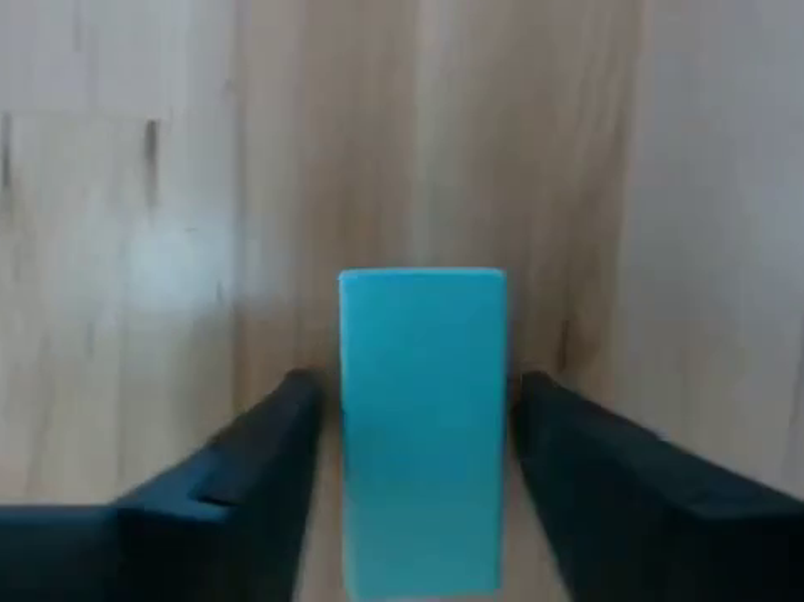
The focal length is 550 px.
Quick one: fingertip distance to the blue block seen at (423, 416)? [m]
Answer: 0.017 m.
